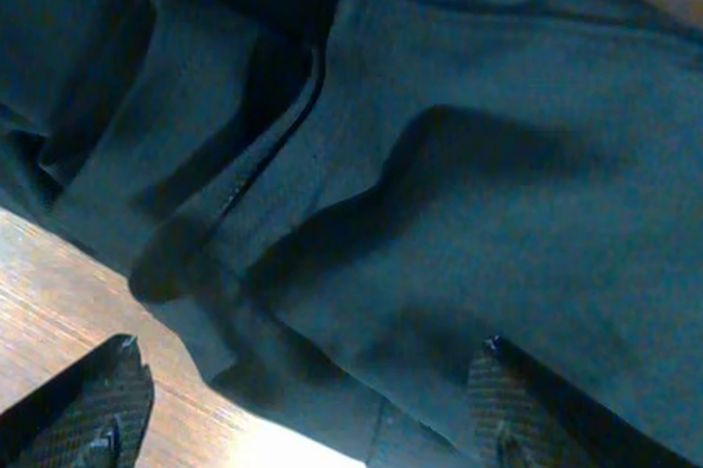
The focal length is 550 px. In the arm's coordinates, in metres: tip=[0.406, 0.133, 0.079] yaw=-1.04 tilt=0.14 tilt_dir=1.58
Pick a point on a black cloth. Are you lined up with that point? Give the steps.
Black cloth: at (397, 150)
Going straight down, the gripper lands at: (332, 225)
Offset right in the picture ≈ 0.016 m
Offset up in the picture ≈ 0.019 m
Picture right, in the arm's axes = (cos(yaw), sin(yaw)) = (cos(-1.04), sin(-1.04)) = (0.506, -0.862)
Picture up, in the arm's axes = (-sin(yaw), cos(yaw)) = (0.862, 0.506)
Move = offset right × picture right + offset up × picture up = 0.016 × (0.506, -0.862) + 0.019 × (0.862, 0.506) = (0.024, -0.004) m
New position = tip + move = (0.406, 0.133) + (0.024, -0.004) = (0.430, 0.129) m
Length of the move = √(0.024² + (-0.004)²) = 0.024 m
Lined up (within 0.02 m)? 0.024 ≥ 0.02, so no
